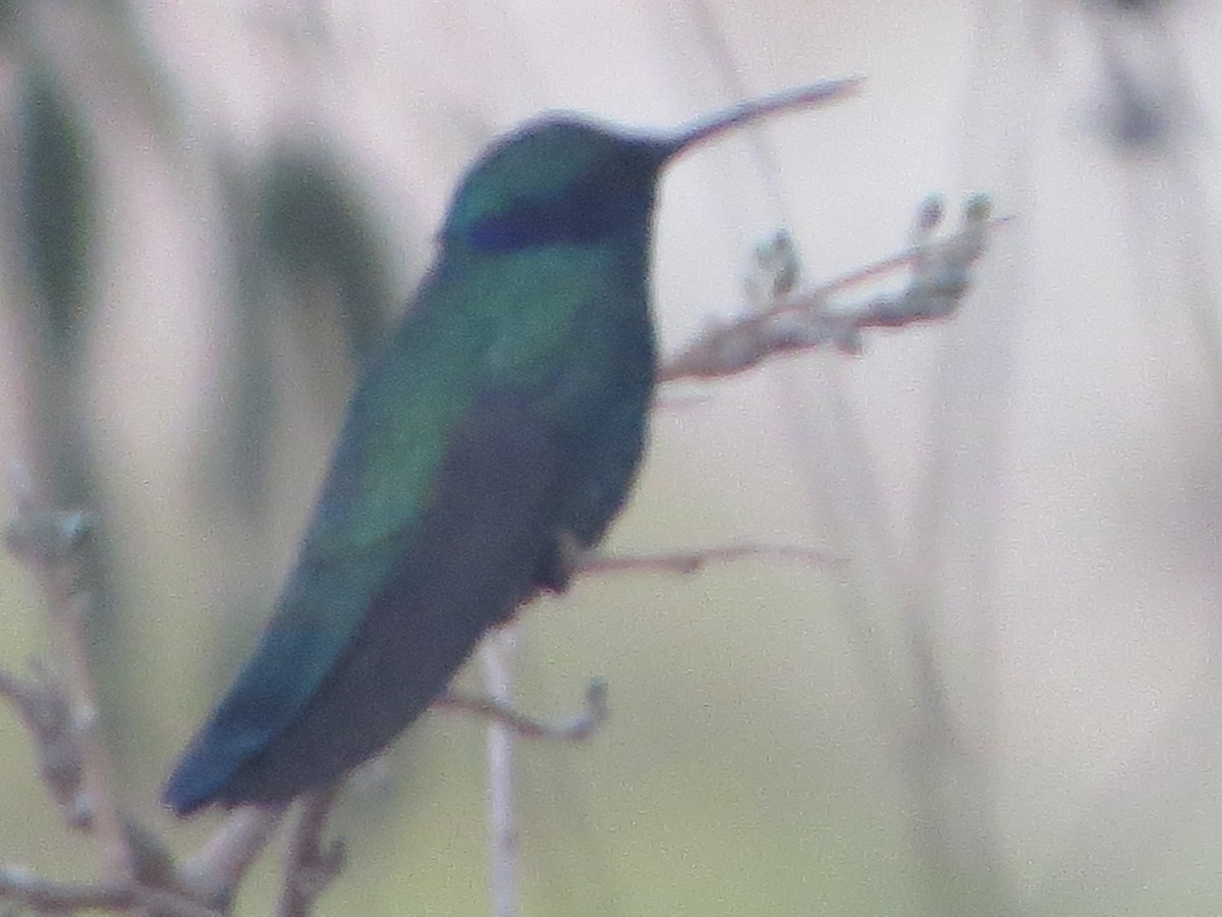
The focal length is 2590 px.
**How much jaw opening does the hummingbird require? A rough figure will do. Spell it out.**
Thirty-three millimetres

